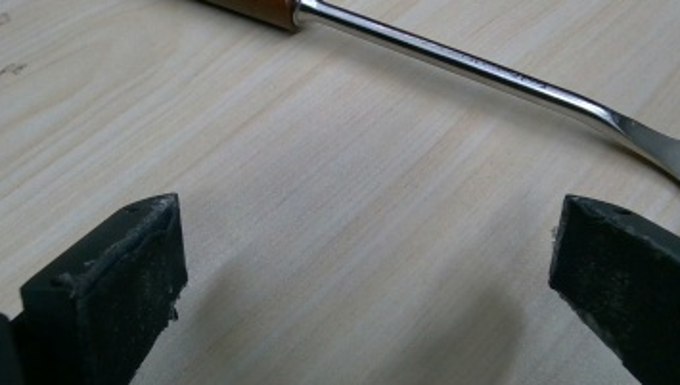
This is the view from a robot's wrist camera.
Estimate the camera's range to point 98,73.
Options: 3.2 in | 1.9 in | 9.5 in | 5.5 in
5.5 in
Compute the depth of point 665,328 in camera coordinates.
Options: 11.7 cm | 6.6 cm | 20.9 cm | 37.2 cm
6.6 cm
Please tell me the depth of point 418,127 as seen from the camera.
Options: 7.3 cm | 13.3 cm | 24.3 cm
13.3 cm
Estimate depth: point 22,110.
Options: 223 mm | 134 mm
134 mm
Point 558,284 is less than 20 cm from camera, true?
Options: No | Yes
Yes
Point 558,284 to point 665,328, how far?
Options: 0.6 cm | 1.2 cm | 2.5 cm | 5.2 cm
2.5 cm
